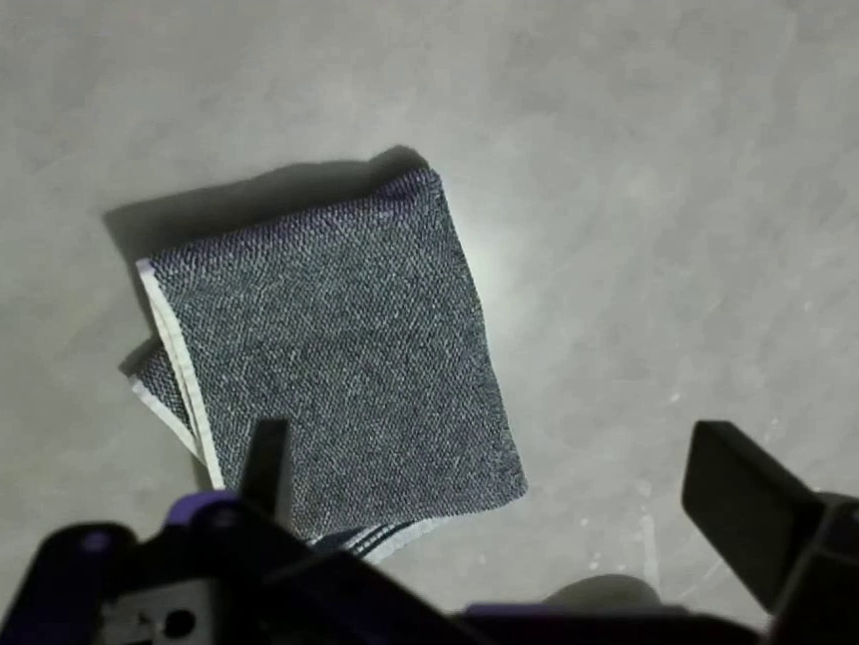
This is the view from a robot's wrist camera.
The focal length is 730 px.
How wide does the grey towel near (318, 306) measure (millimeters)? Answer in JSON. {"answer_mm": 213}
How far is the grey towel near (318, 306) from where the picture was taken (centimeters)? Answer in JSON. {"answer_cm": 46}
